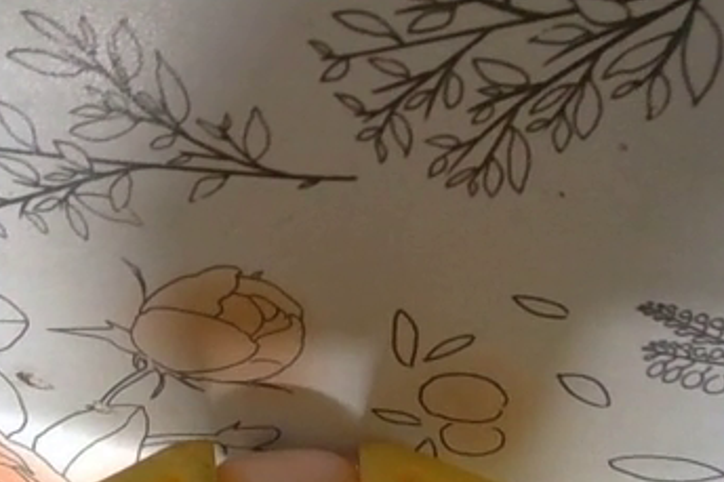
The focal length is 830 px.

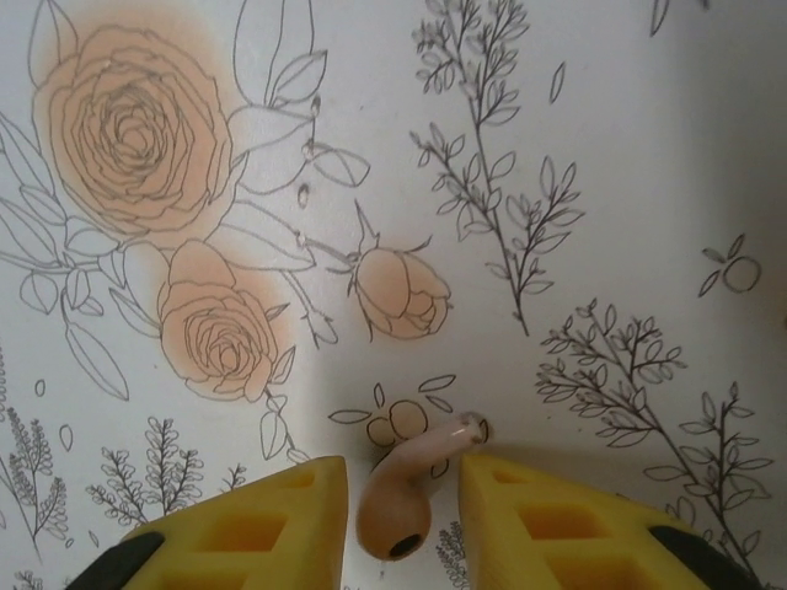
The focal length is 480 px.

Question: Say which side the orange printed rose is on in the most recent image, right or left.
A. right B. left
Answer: B

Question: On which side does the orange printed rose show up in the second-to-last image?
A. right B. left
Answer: B

